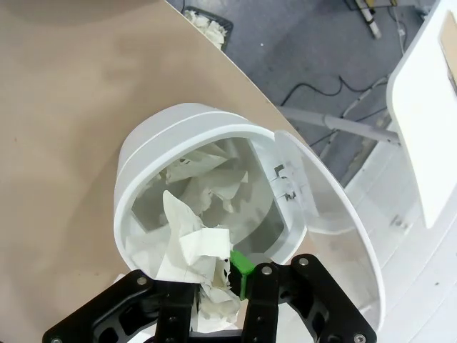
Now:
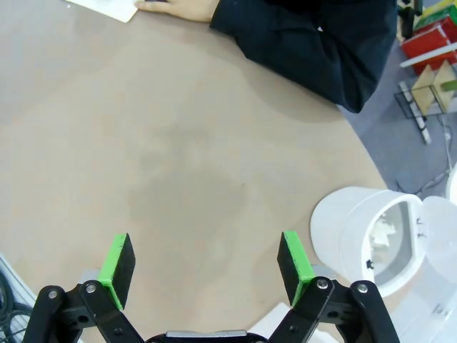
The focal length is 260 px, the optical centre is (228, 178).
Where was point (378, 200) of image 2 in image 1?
[161, 143]
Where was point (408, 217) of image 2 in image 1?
[258, 164]
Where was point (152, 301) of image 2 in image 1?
out of view
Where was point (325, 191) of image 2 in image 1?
[134, 119]
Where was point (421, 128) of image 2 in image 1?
[368, 21]
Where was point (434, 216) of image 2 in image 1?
[297, 174]
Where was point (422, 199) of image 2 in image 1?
[372, 97]
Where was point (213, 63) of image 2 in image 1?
out of view
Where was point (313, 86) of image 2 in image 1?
out of view
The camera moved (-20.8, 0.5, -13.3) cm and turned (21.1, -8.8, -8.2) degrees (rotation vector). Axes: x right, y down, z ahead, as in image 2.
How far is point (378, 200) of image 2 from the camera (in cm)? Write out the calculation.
Same point in image 1: (161, 143)
Lens distortion: too large to triangulate
Estimated depth ≈ 29.3 cm
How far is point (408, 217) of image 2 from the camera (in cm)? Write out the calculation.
Same point in image 1: (258, 164)
Lens distortion: too large to triangulate
Estimated depth ≈ 30.6 cm
